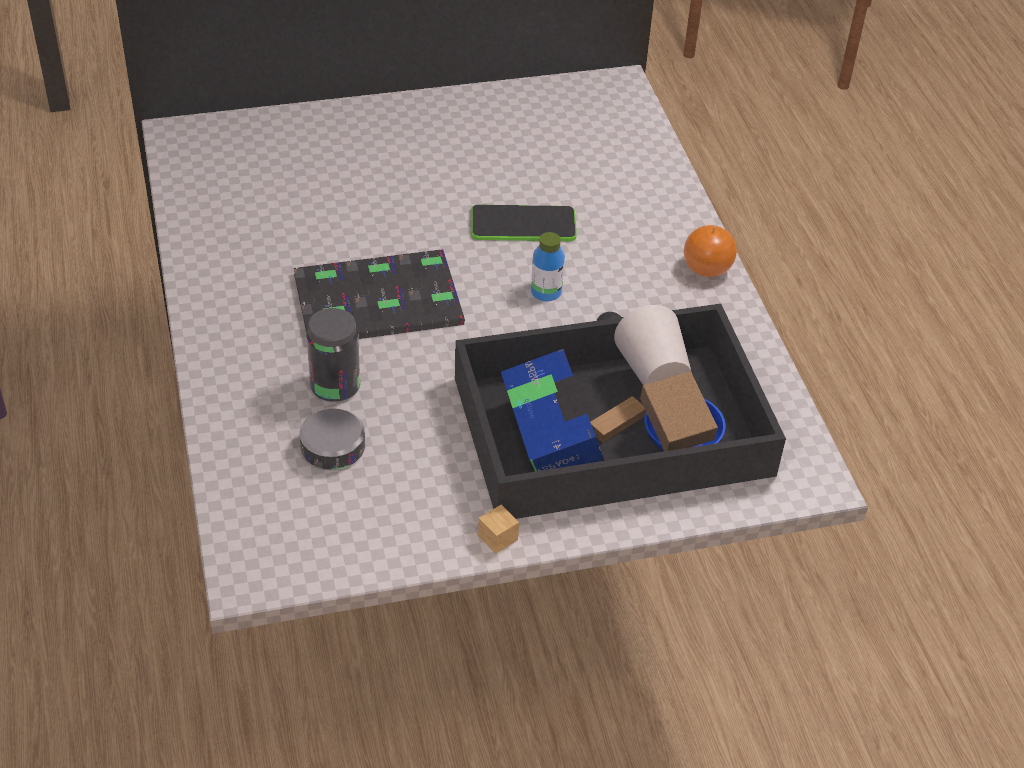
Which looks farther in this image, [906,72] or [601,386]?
[906,72]

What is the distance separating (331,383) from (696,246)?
585 mm

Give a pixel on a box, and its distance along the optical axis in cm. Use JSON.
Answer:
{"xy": [678, 412], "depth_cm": 205.2}

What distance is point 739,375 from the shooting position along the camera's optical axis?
2150mm

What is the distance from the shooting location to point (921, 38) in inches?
155.82

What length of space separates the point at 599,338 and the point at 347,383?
353 millimetres

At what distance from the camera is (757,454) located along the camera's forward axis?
204.9cm

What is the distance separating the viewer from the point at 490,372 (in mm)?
2188

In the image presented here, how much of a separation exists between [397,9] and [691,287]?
0.673 m

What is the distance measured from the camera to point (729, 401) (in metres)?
2.182

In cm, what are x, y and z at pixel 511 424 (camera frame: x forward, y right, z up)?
(213.6, -0.1, -5.5)

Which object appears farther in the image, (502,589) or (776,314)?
(776,314)

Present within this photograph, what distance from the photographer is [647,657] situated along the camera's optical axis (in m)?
2.635

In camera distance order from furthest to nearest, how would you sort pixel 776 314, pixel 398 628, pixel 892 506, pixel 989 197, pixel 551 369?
1. pixel 989 197
2. pixel 776 314
3. pixel 892 506
4. pixel 398 628
5. pixel 551 369

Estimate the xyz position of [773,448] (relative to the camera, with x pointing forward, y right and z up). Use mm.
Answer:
(2048, 339, -84)

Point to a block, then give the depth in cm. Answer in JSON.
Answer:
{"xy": [618, 419], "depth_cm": 212.8}

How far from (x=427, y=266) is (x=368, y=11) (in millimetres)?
479

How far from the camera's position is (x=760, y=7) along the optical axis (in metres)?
4.028

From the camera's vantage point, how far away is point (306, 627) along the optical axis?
2.650m
